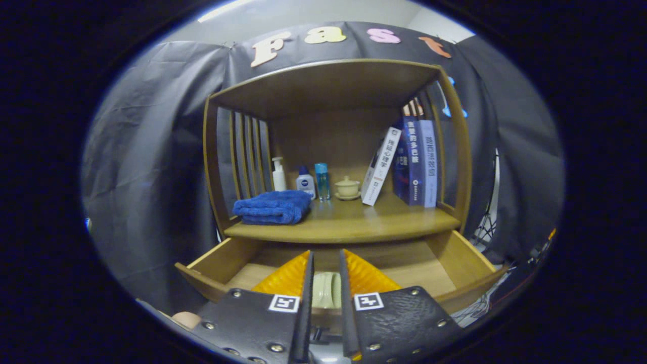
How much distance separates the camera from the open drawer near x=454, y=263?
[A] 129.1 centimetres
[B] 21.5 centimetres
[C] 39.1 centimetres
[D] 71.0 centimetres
B
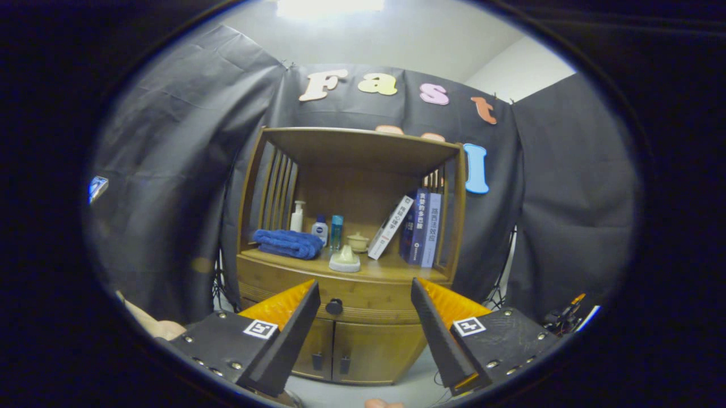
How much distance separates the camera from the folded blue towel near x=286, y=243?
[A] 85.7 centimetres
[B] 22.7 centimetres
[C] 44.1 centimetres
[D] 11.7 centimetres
C
